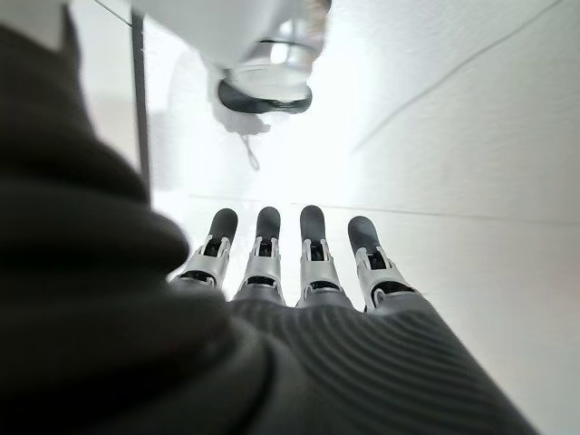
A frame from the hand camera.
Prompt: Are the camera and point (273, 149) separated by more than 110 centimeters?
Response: nope

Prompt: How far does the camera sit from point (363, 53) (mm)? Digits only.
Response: 509

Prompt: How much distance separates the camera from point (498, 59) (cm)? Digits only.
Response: 51.0

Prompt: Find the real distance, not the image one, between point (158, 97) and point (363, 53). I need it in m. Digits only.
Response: 0.406

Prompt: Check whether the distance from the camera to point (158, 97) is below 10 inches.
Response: nope

